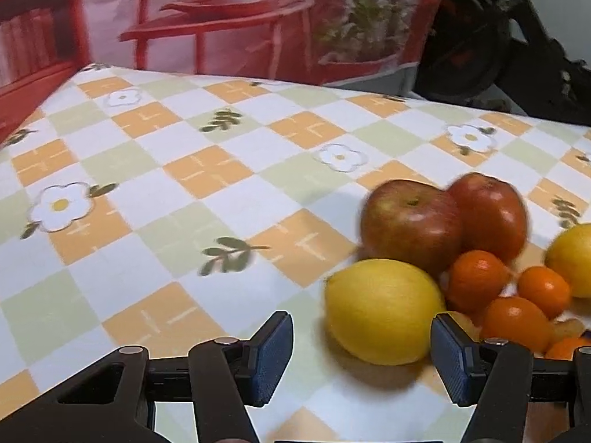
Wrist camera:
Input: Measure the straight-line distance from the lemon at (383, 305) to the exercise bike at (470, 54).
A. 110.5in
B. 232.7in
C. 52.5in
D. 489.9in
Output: C. 52.5in
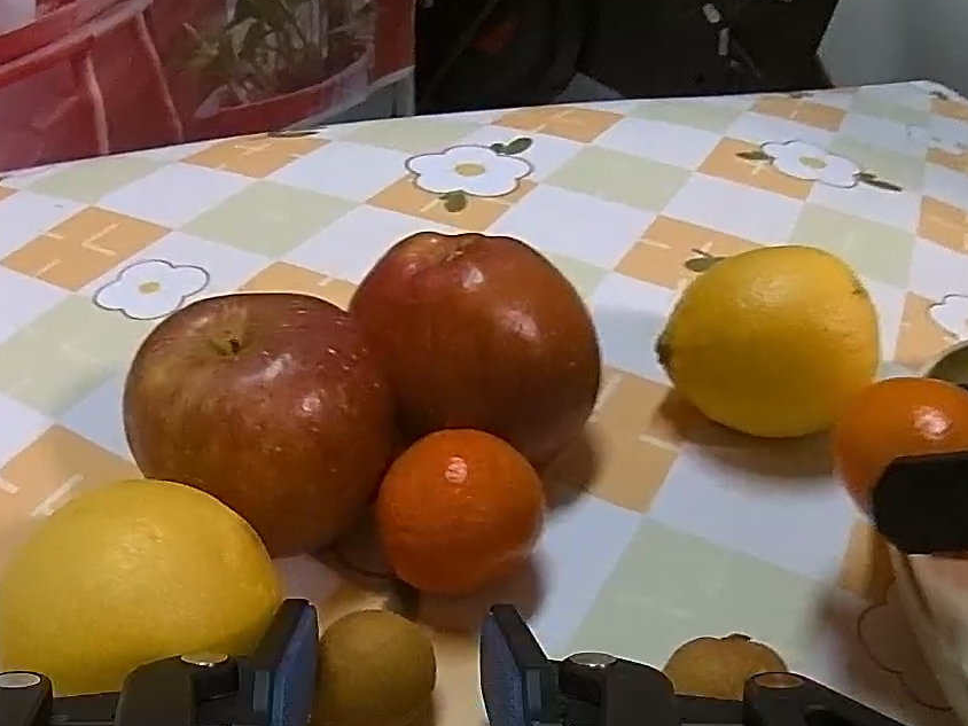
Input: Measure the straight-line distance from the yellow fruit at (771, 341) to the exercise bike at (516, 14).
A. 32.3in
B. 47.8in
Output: B. 47.8in
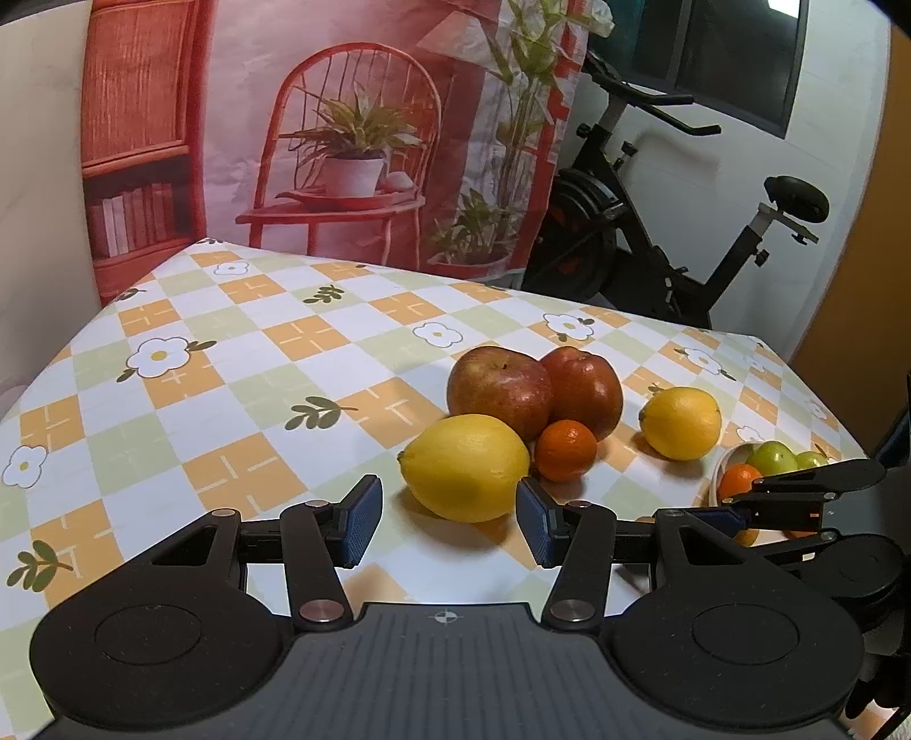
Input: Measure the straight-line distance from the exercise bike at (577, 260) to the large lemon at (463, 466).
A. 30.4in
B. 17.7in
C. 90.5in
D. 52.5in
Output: D. 52.5in
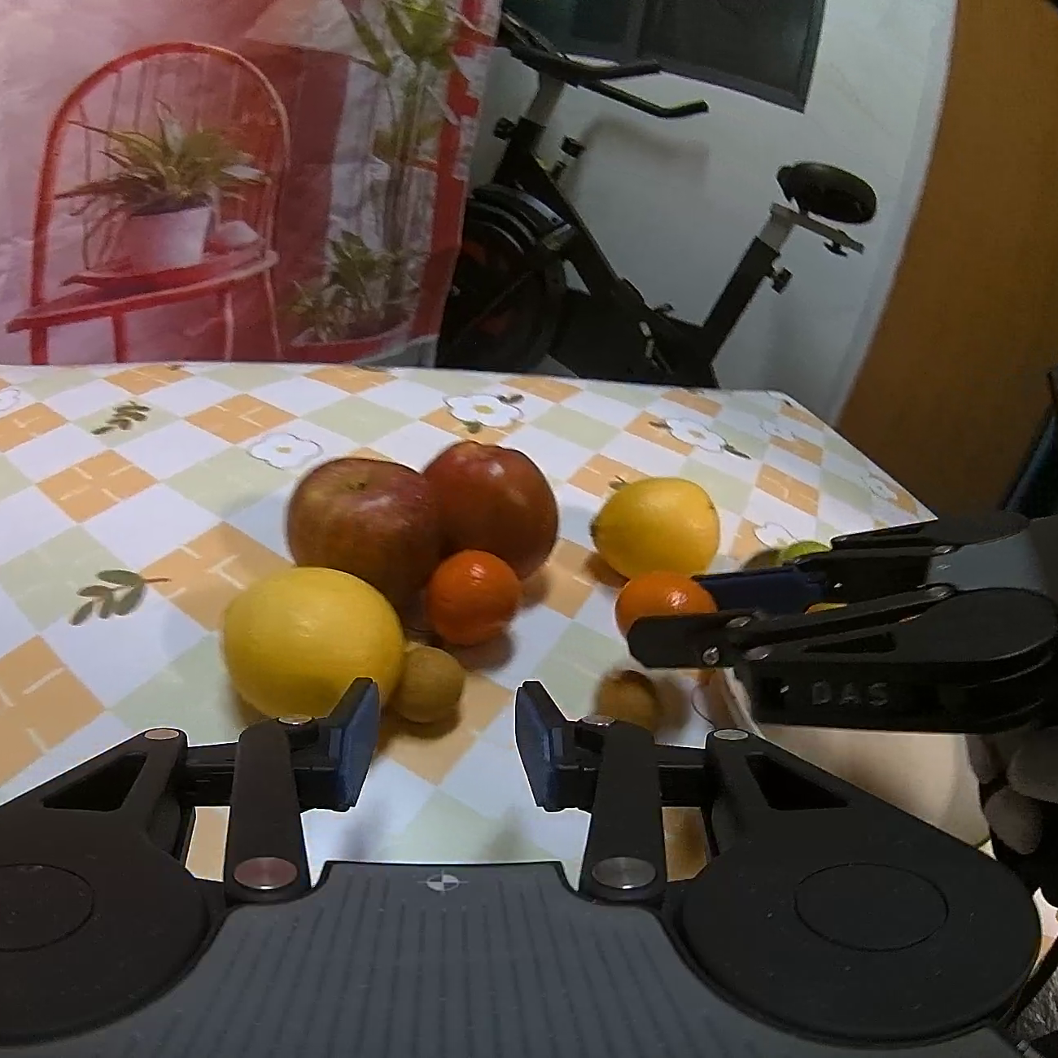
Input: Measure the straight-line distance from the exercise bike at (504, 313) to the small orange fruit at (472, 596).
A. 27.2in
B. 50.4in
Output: B. 50.4in
